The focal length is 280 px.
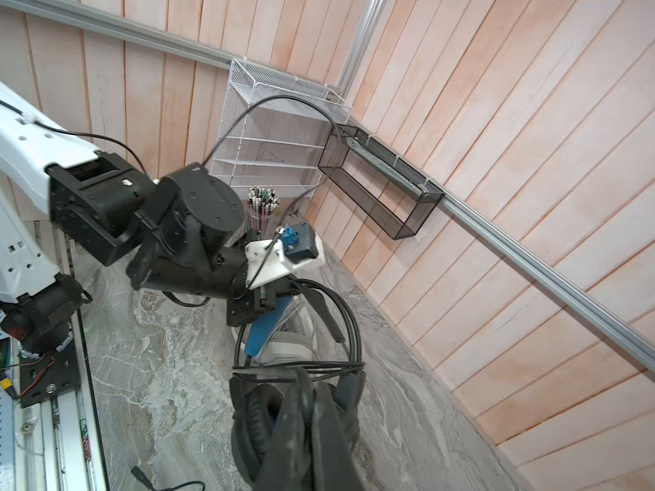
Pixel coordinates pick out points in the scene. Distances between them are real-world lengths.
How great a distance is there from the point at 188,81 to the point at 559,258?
899mm

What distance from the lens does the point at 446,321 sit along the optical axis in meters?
0.788

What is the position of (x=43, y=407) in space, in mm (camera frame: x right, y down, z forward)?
(-438, 235, 391)

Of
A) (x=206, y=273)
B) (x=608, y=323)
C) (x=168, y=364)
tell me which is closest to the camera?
(x=206, y=273)

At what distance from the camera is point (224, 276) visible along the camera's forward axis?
0.289 m

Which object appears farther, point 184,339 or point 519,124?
point 519,124

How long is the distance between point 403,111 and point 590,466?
86.5 centimetres

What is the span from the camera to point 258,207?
0.714 m

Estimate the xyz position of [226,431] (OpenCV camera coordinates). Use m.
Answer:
(-0.181, 0.309, 0.480)

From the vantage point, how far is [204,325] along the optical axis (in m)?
0.597

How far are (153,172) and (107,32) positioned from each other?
1.015 ft

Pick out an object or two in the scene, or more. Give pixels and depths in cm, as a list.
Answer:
- white headset (297,340): 54.8 cm

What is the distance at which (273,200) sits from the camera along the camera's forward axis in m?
0.741

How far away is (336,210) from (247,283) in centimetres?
73.0

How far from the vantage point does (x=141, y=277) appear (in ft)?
0.802

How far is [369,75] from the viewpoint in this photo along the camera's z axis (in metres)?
0.853

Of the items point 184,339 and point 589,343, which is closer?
point 184,339

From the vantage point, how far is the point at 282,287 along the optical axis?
0.345 meters
